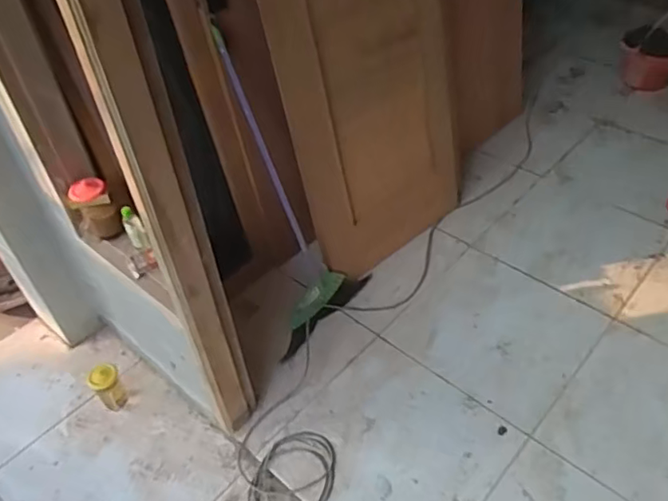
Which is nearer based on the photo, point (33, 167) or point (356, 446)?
point (33, 167)

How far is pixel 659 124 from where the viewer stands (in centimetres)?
229.8

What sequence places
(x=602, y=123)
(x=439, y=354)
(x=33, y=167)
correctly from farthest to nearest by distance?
(x=602, y=123)
(x=439, y=354)
(x=33, y=167)

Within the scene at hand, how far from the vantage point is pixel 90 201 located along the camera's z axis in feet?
4.251

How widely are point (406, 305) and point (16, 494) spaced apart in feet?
3.798

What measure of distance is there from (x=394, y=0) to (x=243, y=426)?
1.218 meters

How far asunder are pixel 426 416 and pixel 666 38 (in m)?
1.975

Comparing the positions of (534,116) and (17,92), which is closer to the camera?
(17,92)

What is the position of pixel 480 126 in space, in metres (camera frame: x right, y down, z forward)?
(0.549, -0.467, 2.186)

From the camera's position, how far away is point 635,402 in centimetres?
151.3

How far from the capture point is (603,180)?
208.7cm

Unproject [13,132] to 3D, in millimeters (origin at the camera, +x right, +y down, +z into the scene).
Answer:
(-670, -248, 1217)

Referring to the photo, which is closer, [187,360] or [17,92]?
[17,92]

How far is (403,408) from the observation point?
1528mm

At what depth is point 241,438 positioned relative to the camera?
1523 millimetres

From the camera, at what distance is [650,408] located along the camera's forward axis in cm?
150.6

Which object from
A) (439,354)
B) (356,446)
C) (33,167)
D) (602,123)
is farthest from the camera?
(602,123)

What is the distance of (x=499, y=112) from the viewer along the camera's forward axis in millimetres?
2225

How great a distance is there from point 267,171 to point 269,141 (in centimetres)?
8.6

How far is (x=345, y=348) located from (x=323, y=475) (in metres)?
0.375

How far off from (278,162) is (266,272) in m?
0.345

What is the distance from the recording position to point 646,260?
1.856 metres

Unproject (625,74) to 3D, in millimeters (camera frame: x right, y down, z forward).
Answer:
(1252, -756, 2496)
